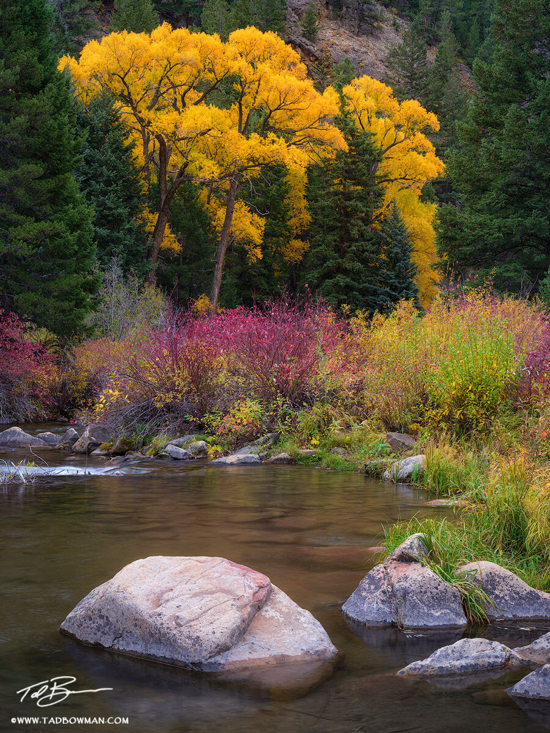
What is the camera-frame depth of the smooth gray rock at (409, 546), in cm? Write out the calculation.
Edge pixels: (392, 559), (423, 533)
True size across the line of sight ≈ 30.2 cm
Size in the image = √((423 − 392)² + (559 − 533)²) = 40 px
Focal length ≈ 700 px
Distance from the camera = focal length × true size / size in the image = 700 × 30.2 / 40 = 528.5 cm
